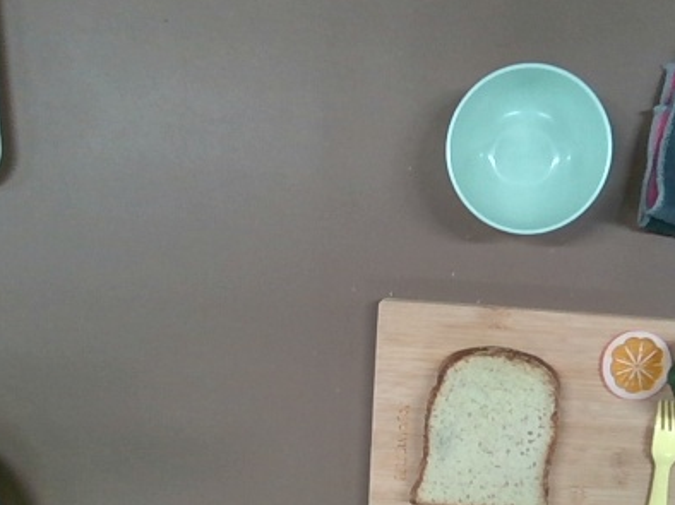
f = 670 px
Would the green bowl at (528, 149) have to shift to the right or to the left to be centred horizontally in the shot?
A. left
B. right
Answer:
A
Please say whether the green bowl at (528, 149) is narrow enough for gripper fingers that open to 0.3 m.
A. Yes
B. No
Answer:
A
